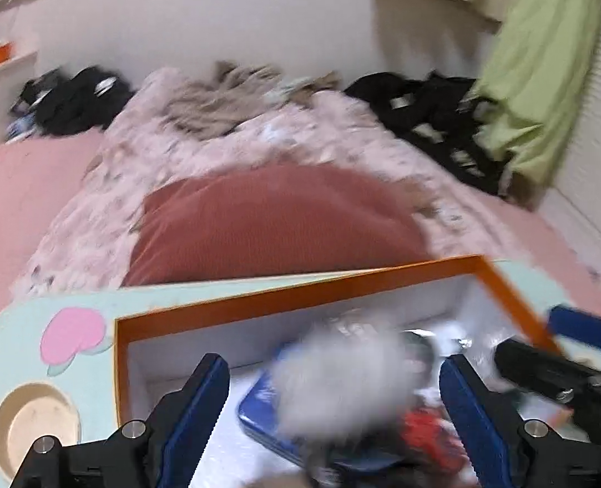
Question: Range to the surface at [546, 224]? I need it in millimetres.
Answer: It's 873 mm away.

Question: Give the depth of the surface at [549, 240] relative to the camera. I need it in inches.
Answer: The camera is 31.2 in from the surface at [549, 240].

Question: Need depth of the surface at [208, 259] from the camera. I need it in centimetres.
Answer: 26.1 cm.

